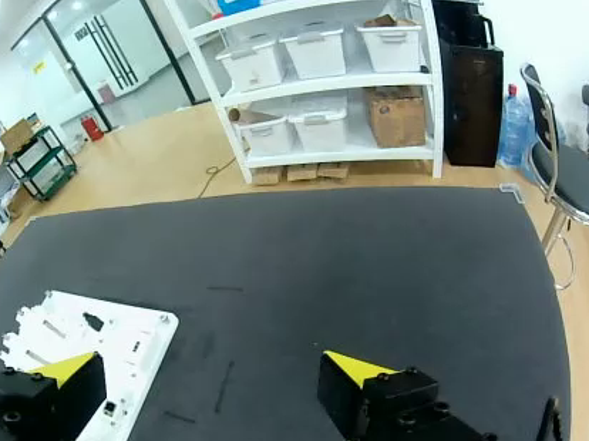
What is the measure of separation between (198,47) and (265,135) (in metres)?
0.573

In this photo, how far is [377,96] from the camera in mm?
1353

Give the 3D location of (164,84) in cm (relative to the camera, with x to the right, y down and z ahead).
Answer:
(-136.9, -158.7, 293.6)

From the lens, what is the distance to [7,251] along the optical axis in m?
0.573

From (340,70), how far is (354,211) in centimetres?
108.1

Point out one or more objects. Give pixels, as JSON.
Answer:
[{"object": "board", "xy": [134, 339]}]

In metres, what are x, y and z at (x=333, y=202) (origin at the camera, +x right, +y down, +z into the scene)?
(0.056, -0.025, 0.424)

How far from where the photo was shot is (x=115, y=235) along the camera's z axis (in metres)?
0.481

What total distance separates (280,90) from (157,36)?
2243 millimetres

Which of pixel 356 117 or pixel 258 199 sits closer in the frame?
pixel 258 199

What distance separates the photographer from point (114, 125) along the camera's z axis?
3.216 m

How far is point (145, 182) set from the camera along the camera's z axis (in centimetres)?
201.7

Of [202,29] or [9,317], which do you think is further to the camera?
[202,29]

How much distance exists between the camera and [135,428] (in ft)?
0.730

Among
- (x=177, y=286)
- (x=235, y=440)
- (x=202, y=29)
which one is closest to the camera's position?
(x=235, y=440)

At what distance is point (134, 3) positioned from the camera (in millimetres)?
2245

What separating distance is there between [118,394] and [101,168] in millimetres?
2878

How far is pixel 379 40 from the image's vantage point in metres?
1.089
